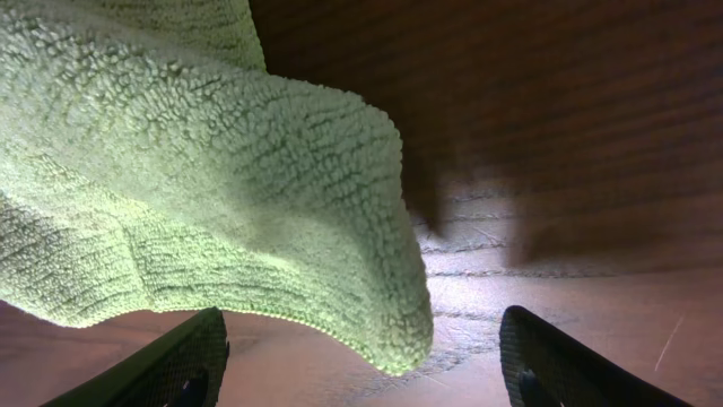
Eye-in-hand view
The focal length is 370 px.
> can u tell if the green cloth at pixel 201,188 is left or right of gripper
That's left.
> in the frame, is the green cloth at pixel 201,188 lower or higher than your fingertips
The green cloth at pixel 201,188 is higher in the frame.
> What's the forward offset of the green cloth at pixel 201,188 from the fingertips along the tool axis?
Approx. 9 mm.
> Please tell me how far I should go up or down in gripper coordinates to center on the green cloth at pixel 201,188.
It's 38 mm up.
